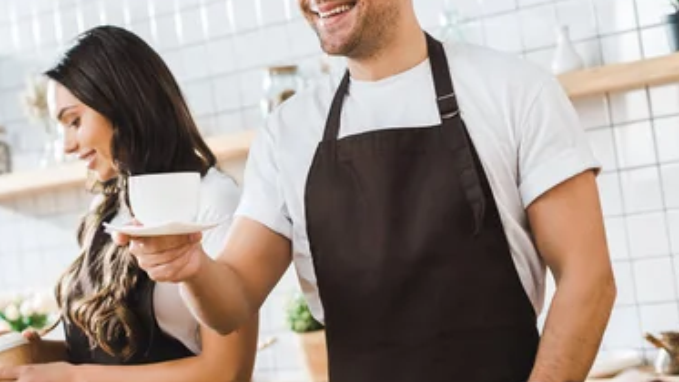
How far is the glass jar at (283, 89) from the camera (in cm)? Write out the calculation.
Edges: (269, 66), (269, 113)
Actual span ≈ 13.9 cm
Apparent span = 113 − 66 = 47 px
Focal length ≈ 1440 px
Depth = focal length × actual span ÷ apparent span = 1440 × 13.9 ÷ 47 = 425.9 cm
